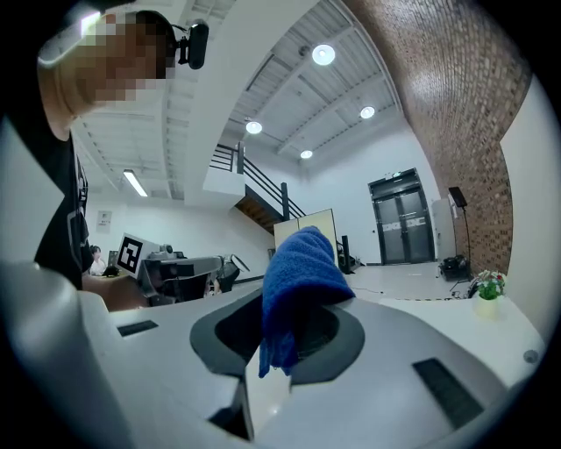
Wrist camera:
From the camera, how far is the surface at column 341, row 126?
Around 16.0 feet.
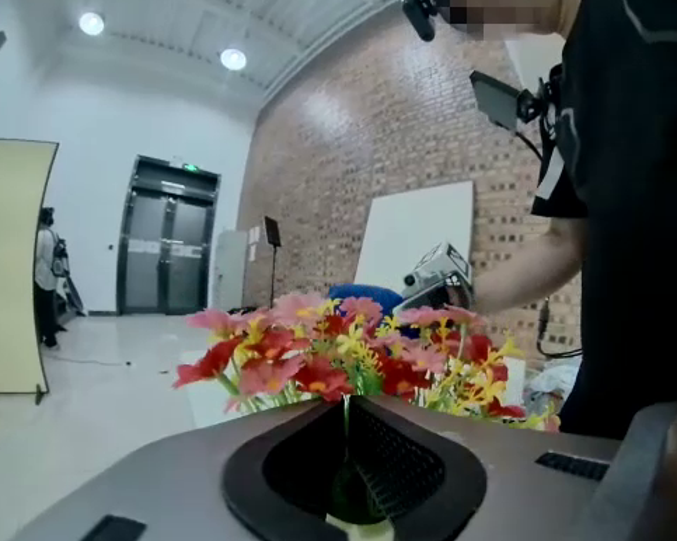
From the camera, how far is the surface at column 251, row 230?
Around 13.3 feet.
